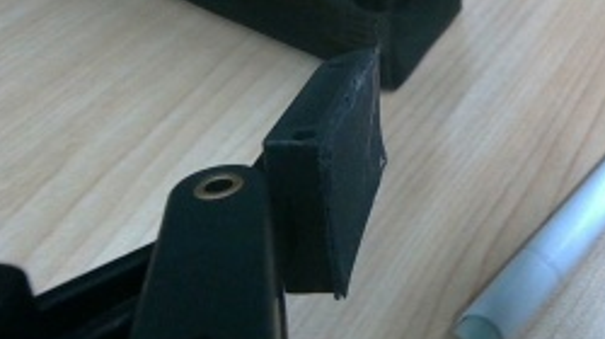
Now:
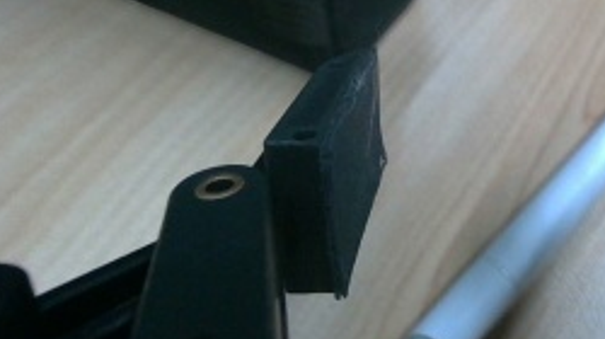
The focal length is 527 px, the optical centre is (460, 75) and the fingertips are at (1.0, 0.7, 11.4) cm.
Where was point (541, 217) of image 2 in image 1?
[577, 215]
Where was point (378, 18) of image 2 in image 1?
[429, 31]
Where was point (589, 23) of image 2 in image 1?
out of view
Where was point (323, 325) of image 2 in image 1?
[381, 307]
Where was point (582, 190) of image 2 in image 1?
out of view
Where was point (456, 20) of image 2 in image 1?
[495, 35]
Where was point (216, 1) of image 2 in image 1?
[287, 12]
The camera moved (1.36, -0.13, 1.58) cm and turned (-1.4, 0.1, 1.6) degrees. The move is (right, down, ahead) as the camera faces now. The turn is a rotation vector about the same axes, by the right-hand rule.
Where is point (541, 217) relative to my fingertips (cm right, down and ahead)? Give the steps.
Same point in image 1: (577, 215)
Lens distortion: small
With the camera's turn undone = (577, 215) rotated by (1.4, -0.1, -1.6) degrees = (579, 198)
Parallax in x = 579 - 541 = 38 px
Pixels from centre = 579 - 460 = 119 px
Depth = (focal length * move right - pixels from centre * move ahead) / parallax = (527 * 1.36 - 119 * 1.58) / 38 = (716.72 - 188.02) / 38 = 528.7 / 38 = 13.9 cm
Right of the camera = (x - centre x) * depth / focal length = (541 - 460) * 13.9 / 527 = 2.1 cm
Down from the camera = (y - centre y) * depth / focal length = (217 - 75) * 13.9 / 527 = 3.7 cm
Offset = (right, down, depth) - fingertips = (2.1, 3.7, 13.9) - (1.0, 0.7, 11.4) = (1.1, 3.0, 2.5) cm
Between the fingers? no
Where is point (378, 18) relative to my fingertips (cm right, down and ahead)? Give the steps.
Same point in image 1: (429, 31)
Lens distortion: small
With the camera's turn undone = (429, 31) rotated by (1.4, -0.1, -1.6) degrees = (427, 19)
Parallax in x = 427 - 378 = 49 px
Pixels from centre = 427 - 460 = -33 px
Depth = (focal length * move right - pixels from centre * move ahead) / parallax = (527 * 1.36 - (-33) * 1.58) / 49 = (716.72 - (-52.14)) / 49 = 768.86 / 49 = 15.7 cm
Right of the camera = (x - centre x) * depth / focal length = (378 - 460) * 15.7 / 527 = -2.4 cm
Down from the camera = (y - centre y) * depth / focal length = (18 - 75) * 15.7 / 527 = -1.7 cm
Offset = (right, down, depth) - fingertips = (-2.4, -1.7, 15.7) - (1.0, 0.7, 11.4) = (-3.4, -2.4, 4.3) cm
Between the fingers? no
